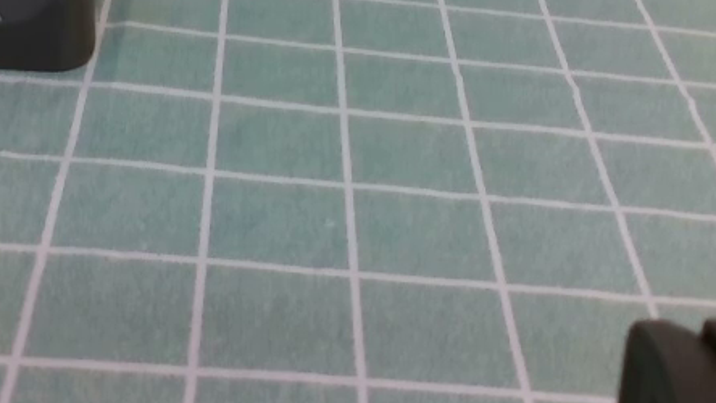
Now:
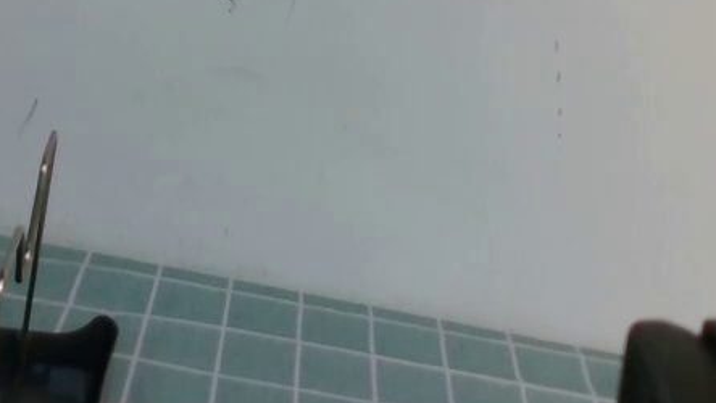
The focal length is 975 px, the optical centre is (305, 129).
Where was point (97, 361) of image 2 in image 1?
out of view
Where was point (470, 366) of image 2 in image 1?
out of view
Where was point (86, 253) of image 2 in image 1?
out of view
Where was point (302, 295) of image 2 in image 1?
out of view
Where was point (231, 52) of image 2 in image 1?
out of view
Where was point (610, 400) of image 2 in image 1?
out of view
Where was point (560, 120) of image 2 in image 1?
out of view
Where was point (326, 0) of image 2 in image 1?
out of view
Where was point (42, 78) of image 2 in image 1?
out of view
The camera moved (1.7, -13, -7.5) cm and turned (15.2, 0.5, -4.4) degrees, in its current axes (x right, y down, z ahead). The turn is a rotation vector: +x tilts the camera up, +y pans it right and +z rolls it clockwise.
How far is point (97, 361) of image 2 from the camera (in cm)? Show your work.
In image 1: out of view, so can't triangulate
Depth by eye ≈ 53.3 cm
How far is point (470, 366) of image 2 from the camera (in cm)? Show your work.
In image 1: out of view, so can't triangulate
Depth by eye ≈ 62.0 cm
